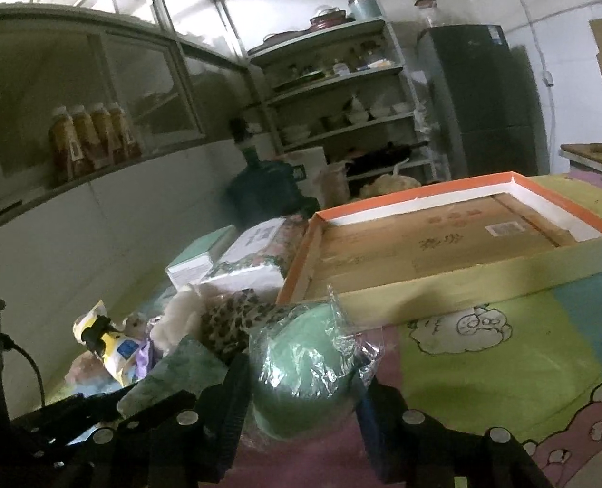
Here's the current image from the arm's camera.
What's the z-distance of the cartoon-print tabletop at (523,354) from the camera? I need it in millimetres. 126 millimetres
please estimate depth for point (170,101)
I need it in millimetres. 1037 millimetres
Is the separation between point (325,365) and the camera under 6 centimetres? no
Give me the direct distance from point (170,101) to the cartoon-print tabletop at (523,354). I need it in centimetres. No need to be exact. 132 centimetres
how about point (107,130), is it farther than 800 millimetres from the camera no
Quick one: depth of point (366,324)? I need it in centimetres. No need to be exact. 20 centimetres
